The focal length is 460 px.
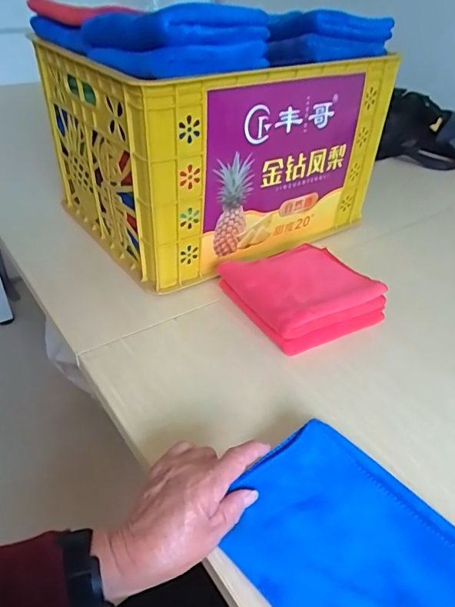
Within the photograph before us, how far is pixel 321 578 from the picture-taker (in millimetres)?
353

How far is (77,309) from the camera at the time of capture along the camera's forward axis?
66.5 cm

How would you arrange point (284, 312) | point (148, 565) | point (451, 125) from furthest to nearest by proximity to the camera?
1. point (451, 125)
2. point (284, 312)
3. point (148, 565)

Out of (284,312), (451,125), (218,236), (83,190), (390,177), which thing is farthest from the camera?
(451,125)

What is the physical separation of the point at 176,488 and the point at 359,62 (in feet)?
2.236

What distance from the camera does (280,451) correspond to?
1.428ft

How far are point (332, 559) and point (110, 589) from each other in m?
0.171

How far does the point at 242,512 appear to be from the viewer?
0.393 m

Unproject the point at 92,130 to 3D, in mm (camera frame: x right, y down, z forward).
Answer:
(-207, -266, 711)

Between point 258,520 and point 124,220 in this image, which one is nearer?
point 258,520

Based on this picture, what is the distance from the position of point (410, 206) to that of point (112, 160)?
26.51 inches

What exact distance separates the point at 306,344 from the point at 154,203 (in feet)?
0.893

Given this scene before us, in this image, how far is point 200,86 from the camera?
22.39 inches

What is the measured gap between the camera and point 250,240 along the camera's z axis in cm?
75.7

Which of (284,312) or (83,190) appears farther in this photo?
(83,190)

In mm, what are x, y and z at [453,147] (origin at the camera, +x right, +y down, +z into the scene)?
(669, -464, 1372)

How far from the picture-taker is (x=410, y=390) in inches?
21.43

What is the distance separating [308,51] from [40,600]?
2.533 ft

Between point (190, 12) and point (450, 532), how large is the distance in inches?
24.02

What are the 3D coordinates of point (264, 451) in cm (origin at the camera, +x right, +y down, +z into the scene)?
(3.2, 13.0, 40.7)

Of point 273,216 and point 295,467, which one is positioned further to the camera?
point 273,216

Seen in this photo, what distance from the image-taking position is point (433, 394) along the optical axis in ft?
1.784

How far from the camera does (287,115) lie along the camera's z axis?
2.190 ft
